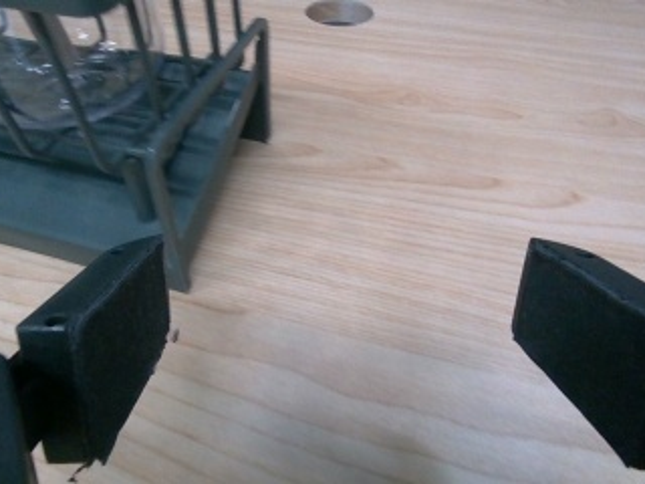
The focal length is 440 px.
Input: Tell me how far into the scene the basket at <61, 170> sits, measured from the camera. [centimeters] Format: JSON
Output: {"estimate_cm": 16.3}
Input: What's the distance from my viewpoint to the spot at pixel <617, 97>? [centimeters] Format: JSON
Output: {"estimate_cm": 25.3}
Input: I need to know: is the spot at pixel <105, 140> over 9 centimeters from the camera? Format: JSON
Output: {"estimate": true}
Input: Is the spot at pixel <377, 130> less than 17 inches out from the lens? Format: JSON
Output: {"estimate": true}
